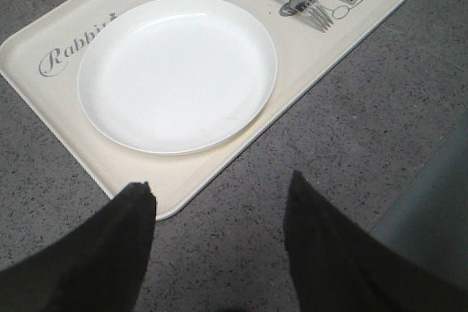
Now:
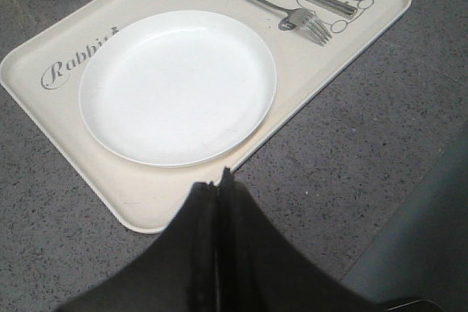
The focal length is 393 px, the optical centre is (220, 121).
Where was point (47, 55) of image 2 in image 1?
[44, 42]
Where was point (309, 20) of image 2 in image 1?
[311, 6]
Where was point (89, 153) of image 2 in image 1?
[88, 141]
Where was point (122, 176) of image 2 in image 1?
[121, 164]
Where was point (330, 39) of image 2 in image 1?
[331, 25]
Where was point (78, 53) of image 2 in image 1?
[76, 40]
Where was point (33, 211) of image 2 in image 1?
[32, 199]
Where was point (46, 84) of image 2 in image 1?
[44, 71]
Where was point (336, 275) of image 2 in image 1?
hidden
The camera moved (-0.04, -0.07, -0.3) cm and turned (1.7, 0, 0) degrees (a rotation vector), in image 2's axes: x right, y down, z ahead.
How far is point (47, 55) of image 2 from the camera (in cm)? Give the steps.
Match in image 1: (44, 42)
Lens distortion: small
Without the rotation = (44, 42) rotated by (-1.7, 0, 0) degrees = (45, 54)
Disparity in x = 45 − 47 = -2 px, too small to triangulate
Depth by eye ≈ 42.7 cm
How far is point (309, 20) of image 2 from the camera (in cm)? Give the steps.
Match in image 1: (311, 6)
Lens distortion: small
Without the rotation = (311, 6) rotated by (-1.7, 0, 0) degrees = (310, 19)
Disparity in x = 310 − 309 = 1 px, too small to triangulate
Depth by eye ≈ 42.2 cm
